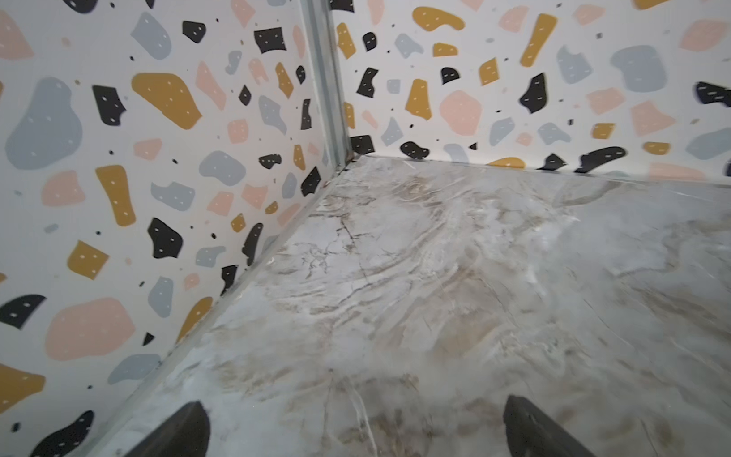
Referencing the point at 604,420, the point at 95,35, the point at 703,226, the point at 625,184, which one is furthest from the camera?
the point at 625,184

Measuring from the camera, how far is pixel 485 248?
31.1cm

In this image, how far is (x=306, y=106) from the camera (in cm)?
47.3

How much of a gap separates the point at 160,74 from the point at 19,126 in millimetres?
113

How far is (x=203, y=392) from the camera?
0.225 m

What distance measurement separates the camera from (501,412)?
19.2 centimetres

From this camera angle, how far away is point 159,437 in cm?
7.3

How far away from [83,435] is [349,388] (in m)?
0.249

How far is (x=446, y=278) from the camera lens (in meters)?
0.287

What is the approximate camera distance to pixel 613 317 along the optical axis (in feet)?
0.777

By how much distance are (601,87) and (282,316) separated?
0.436 m

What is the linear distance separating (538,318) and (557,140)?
27.9 centimetres

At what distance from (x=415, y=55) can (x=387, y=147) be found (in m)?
0.138

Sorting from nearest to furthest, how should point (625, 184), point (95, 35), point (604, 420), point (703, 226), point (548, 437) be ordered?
point (548, 437) → point (604, 420) → point (95, 35) → point (703, 226) → point (625, 184)

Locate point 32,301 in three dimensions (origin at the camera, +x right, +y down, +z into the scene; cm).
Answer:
(-24.9, 5.1, 21.4)

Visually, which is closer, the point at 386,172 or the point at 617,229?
the point at 617,229

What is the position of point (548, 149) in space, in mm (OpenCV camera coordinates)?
(252, -100, 431)

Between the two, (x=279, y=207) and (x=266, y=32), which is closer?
(x=266, y=32)

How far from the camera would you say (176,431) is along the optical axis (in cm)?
7.6

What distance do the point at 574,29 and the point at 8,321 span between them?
0.578 m

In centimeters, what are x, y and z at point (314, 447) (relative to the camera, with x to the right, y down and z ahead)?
(-3.4, 13.4, 18.8)

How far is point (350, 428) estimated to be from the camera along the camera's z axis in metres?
0.194

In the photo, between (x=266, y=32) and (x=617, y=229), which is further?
(x=266, y=32)
